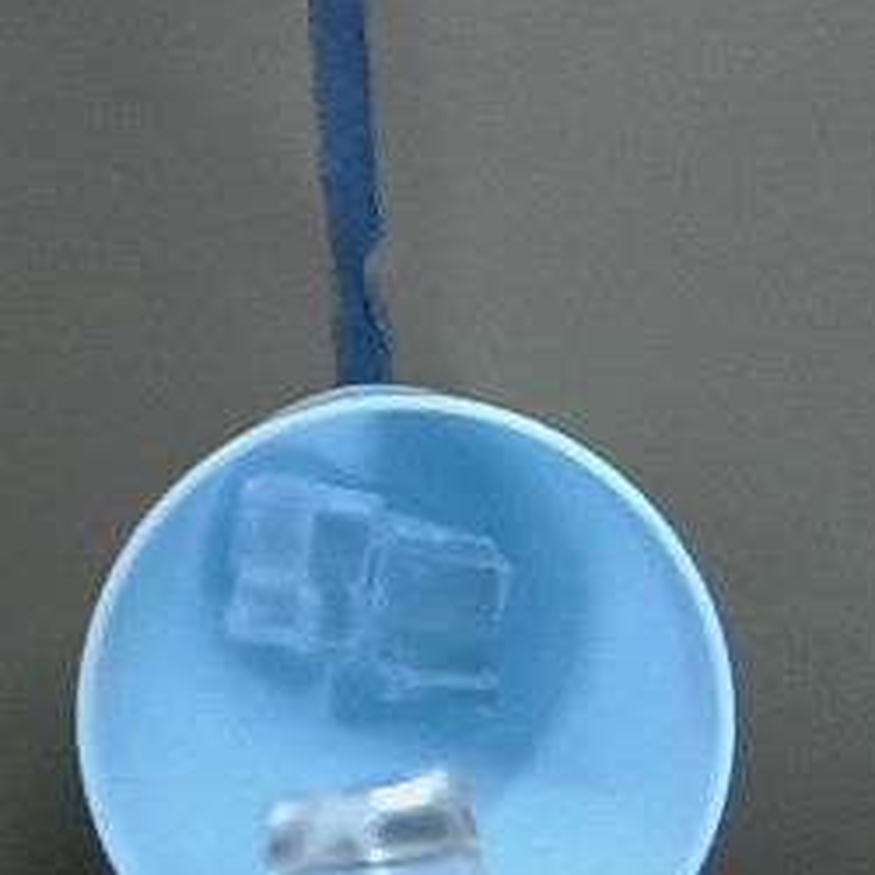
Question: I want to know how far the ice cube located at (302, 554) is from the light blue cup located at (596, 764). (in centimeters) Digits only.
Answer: 5.7

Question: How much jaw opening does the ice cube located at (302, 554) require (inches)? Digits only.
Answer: 0.9

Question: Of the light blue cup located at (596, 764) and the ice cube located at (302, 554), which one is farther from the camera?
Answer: ice cube

